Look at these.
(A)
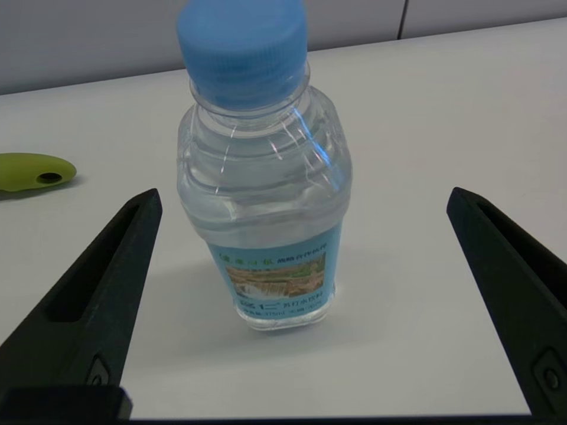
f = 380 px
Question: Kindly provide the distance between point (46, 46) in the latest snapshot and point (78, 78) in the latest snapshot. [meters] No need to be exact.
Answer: ~0.04 m.

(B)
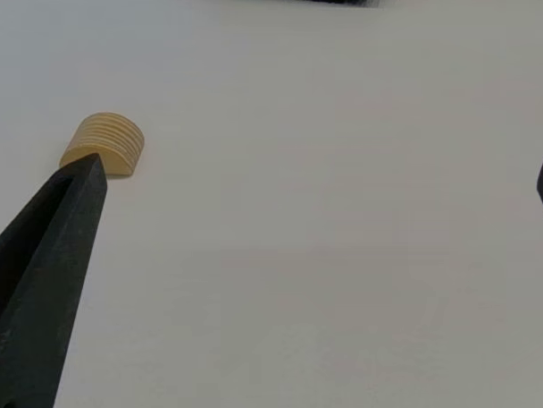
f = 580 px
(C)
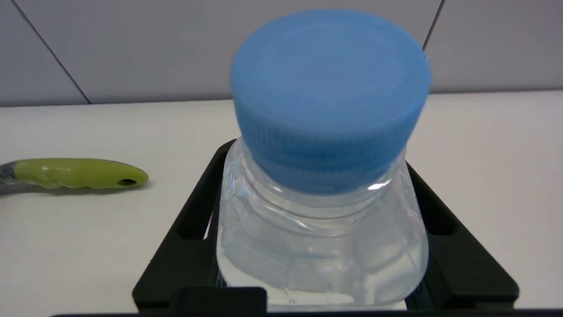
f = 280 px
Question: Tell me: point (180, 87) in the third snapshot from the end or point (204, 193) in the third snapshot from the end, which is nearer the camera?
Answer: Point (204, 193) in the third snapshot from the end.

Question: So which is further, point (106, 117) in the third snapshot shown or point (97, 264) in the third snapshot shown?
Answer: Point (106, 117) in the third snapshot shown.

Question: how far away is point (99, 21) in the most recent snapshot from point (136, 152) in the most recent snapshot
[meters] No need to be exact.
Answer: ~0.13 m.

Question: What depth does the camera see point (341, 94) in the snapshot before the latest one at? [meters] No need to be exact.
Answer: ~0.34 m.

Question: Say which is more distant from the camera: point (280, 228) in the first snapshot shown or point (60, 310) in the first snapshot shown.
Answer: Point (280, 228) in the first snapshot shown.

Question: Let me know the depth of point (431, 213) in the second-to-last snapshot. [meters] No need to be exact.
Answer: ~0.26 m.

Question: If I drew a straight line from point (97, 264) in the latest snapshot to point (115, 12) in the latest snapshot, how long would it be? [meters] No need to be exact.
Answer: ~0.24 m.

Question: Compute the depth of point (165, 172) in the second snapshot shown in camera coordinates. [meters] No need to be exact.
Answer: ~0.29 m.

